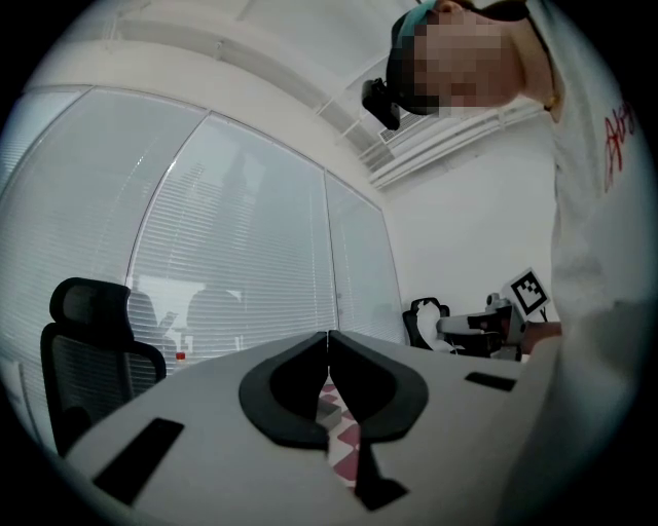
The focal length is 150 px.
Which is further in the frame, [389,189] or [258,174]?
[389,189]

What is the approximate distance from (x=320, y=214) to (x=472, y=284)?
1767mm

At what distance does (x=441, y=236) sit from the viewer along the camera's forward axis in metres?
1.662

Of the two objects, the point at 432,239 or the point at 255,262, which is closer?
the point at 255,262

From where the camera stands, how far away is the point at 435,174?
180.4 centimetres

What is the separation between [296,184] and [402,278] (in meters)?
1.621

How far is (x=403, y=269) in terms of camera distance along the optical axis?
6.301ft

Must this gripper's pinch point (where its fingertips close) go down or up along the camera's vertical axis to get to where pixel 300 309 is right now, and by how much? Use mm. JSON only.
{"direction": "down", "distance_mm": 220}

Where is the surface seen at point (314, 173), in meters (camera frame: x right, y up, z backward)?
(-0.126, 0.769, -1.248)

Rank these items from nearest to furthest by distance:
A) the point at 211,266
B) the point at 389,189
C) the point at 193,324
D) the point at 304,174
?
the point at 193,324, the point at 211,266, the point at 304,174, the point at 389,189

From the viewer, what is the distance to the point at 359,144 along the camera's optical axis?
209.4 cm

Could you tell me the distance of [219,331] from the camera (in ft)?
1.761

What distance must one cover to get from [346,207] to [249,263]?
1.073 m

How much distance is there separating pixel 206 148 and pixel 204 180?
24.2cm

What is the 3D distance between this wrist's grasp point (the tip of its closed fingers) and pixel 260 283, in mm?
704

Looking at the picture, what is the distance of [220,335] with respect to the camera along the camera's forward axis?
1.752 ft

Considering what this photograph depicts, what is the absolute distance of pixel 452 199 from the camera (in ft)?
5.282

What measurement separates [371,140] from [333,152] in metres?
0.934

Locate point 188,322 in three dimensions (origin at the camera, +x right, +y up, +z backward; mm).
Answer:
(-547, -241, -462)

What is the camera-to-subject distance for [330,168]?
1.437 metres

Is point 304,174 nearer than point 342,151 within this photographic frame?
Yes

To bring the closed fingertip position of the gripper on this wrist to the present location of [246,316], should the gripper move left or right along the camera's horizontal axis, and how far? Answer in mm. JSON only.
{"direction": "left", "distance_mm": 380}

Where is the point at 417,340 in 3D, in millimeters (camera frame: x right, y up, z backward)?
(961, -860, -1428)

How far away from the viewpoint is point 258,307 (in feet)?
2.245

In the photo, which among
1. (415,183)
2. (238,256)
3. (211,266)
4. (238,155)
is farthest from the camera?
(415,183)

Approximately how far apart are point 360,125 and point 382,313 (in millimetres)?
2428

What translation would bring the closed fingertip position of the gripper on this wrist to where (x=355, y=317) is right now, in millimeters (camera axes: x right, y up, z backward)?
(192, -377, -1007)
